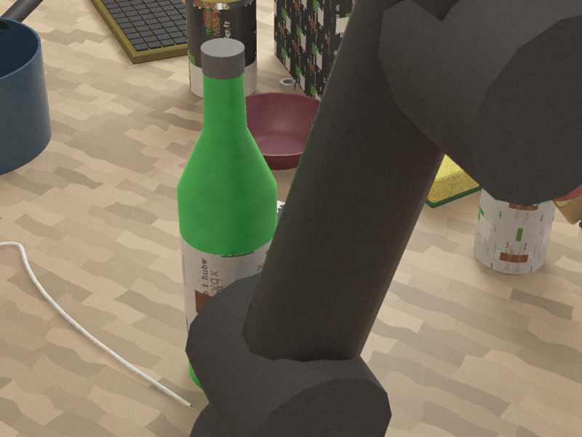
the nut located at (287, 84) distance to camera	123.3 cm.
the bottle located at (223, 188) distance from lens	68.2 cm.
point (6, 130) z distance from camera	104.5 cm.
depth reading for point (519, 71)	45.1 cm.
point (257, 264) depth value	72.3 cm.
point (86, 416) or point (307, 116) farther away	Point (307, 116).
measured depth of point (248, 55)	118.5 cm.
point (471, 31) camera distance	46.9 cm.
